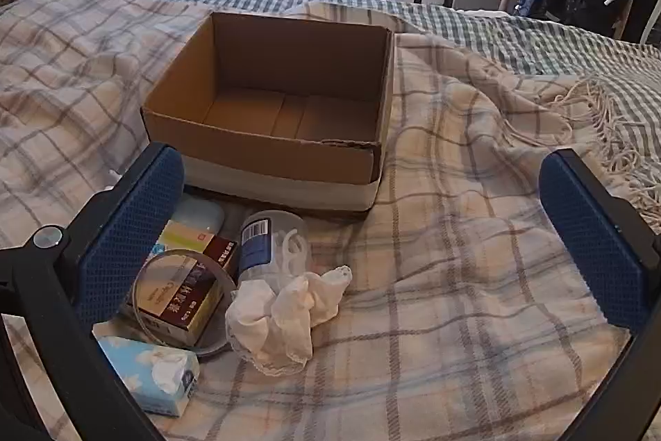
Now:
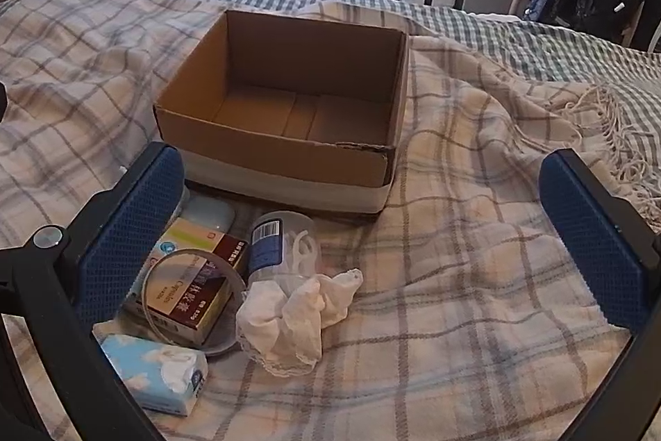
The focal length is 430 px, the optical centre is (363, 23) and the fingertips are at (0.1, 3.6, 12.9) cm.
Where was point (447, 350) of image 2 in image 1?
[439, 346]
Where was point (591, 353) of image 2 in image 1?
[585, 345]
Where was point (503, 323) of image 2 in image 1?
[495, 317]
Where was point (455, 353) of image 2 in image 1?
[447, 349]
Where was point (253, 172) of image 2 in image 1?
[242, 172]
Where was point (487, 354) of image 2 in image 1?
[478, 349]
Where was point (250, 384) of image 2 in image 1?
[242, 384]
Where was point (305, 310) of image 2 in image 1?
[294, 308]
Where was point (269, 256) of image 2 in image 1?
[258, 256]
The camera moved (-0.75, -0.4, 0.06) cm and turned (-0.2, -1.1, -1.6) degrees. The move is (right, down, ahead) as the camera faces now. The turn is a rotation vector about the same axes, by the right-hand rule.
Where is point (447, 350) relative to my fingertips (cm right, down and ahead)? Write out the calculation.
Same point in image 1: (439, 346)
Lens distortion: too large to triangulate
Depth ~ 21.0 cm
Right of the camera ~ 5.3 cm
Down from the camera ~ 20.7 cm
Offset = (right, down, depth) - fingertips = (5.3, 20.7, 21.0) - (0.1, 3.6, 12.9) = (5.2, 17.1, 8.1) cm
Between the fingers? no
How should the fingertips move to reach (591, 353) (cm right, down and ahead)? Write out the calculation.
Same point in image 1: (585, 345)
Lens distortion: too large to triangulate
Depth ~ 17.3 cm
Right of the camera ~ 13.8 cm
Down from the camera ~ 19.9 cm
Offset = (right, down, depth) - fingertips = (13.8, 19.9, 17.3) - (0.1, 3.6, 12.9) = (13.7, 16.3, 4.4) cm
Between the fingers? no
